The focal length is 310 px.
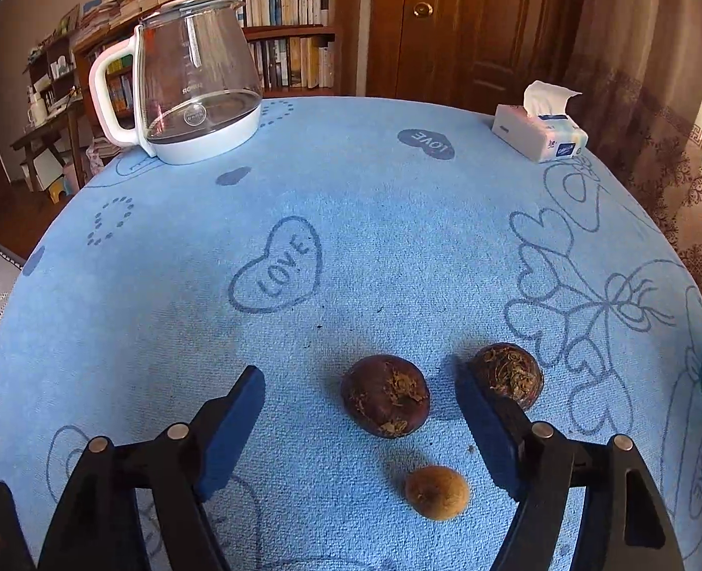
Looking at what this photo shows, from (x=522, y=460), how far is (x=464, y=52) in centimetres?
133.0

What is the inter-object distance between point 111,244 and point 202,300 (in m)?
0.12

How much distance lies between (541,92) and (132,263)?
47.8 cm

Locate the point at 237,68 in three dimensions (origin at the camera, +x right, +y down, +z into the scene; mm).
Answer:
(-125, -236, 256)

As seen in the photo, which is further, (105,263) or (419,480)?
(105,263)

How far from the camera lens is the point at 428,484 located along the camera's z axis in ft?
0.33

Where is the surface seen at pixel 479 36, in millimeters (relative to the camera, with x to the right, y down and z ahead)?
(489, -966, 816)

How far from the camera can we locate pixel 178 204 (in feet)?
0.76

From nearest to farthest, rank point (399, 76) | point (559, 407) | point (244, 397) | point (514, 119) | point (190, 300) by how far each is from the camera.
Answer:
point (244, 397), point (559, 407), point (190, 300), point (514, 119), point (399, 76)

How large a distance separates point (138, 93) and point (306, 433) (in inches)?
14.47

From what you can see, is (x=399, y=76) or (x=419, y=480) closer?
(x=419, y=480)

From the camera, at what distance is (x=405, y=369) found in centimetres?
13.5

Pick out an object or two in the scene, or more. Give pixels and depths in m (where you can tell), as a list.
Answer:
- tissue pack (540, 133): 0.286 m
- glass kettle (191, 77)
- dark brown water chestnut (386, 396)
- smaller tan fruit (436, 491): 0.098 m
- blue-clothed table (363, 217): 0.225 m

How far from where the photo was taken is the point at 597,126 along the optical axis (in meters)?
0.61

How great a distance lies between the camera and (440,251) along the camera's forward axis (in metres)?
0.21

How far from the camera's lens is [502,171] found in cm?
28.4

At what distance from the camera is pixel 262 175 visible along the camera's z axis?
0.26m

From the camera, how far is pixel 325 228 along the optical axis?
21.7cm
